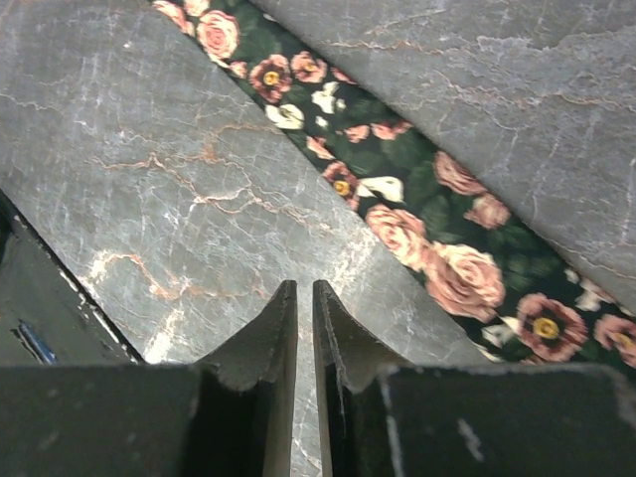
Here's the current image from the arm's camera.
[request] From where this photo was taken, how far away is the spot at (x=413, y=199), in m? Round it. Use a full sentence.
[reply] In this image, the depth of the spot at (x=413, y=199) is roughly 0.18 m.
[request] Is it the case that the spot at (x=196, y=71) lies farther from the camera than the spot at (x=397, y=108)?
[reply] yes
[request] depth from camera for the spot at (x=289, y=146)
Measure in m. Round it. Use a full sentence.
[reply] The photo places the spot at (x=289, y=146) at a depth of 0.22 m.
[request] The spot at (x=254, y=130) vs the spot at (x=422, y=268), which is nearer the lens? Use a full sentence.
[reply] Of the spot at (x=254, y=130) and the spot at (x=422, y=268), the one in front from the camera's view is the spot at (x=422, y=268).
